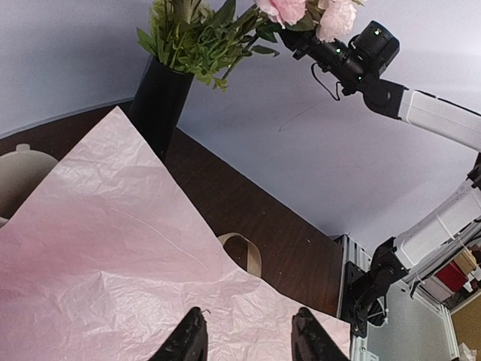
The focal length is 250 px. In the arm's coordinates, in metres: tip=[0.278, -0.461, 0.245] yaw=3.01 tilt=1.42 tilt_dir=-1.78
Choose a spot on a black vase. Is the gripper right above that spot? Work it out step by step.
Black vase: at (162, 92)
Spot straight below the gripper: below the image
Offset right in the image ≈ -0.124 m
Offset up in the image ≈ 0.314 m
Image right, in the arm's axes = (cos(yaw), sin(yaw)) = (cos(3.01), sin(3.01)) = (-0.991, 0.131)
Image up, in the arm's axes = (-sin(yaw), cos(yaw)) = (-0.131, -0.991)
Move = offset right × image right + offset up × image up = -0.124 × (-0.991, 0.131) + 0.314 × (-0.131, -0.991) = (0.082, -0.327) m
New position = tip + move = (0.278, -0.461) + (0.082, -0.327) = (0.360, -0.788) m
Distance to move = √(0.082² + (-0.327)²) = 0.337 m
Lined up (within 0.02 m)? 0.337 ≥ 0.02, so no
